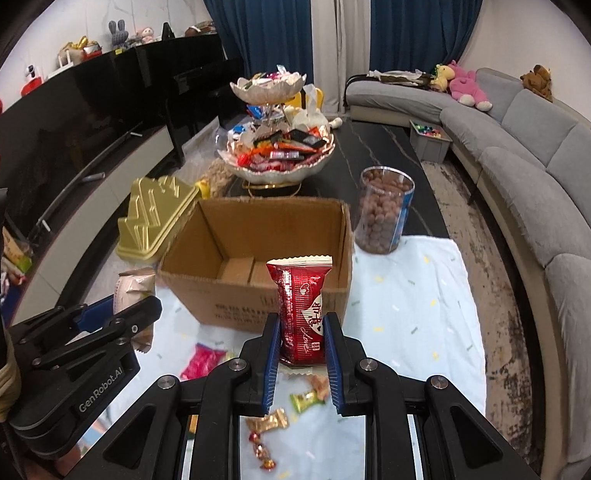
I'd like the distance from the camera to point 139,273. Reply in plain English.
It's roughly 5.7 inches from the lens.
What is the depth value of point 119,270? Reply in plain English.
40.9 inches or so.
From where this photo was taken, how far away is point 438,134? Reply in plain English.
55.3 inches.
